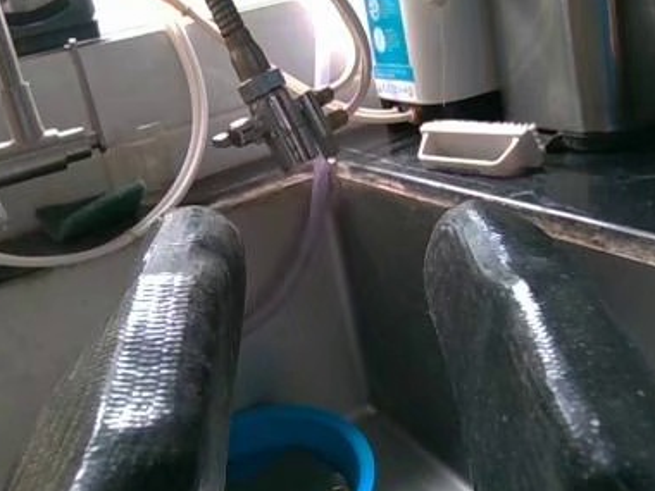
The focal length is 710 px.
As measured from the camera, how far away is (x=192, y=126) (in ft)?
1.67

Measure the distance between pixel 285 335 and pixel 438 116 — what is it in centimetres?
20.3

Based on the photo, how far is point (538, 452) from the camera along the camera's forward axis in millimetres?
65

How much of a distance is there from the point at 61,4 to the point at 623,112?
0.38 meters

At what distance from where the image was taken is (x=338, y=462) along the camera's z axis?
498mm

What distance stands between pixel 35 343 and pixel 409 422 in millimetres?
279

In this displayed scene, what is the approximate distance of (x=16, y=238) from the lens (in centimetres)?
46.6

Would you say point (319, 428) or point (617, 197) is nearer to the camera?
point (617, 197)

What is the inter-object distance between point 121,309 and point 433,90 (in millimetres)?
432

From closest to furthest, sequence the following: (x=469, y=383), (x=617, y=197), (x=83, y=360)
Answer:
(x=83, y=360) → (x=469, y=383) → (x=617, y=197)

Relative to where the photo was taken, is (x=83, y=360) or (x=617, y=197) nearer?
(x=83, y=360)

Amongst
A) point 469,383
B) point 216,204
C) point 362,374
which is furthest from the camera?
point 362,374

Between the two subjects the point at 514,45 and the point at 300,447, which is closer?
the point at 514,45

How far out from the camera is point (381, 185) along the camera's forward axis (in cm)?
45.5

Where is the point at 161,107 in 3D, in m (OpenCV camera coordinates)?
(-0.125, -0.104, 0.503)

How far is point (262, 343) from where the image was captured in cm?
53.2

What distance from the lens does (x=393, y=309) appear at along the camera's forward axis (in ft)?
1.63

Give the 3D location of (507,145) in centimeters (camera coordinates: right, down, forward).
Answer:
(10.3, -5.8, 39.7)

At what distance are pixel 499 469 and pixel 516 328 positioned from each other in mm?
16

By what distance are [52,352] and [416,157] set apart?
280 millimetres

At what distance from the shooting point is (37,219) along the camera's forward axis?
0.48 m

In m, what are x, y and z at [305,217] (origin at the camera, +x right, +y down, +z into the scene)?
(-0.017, -0.022, 0.524)

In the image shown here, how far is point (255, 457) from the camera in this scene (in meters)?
0.52
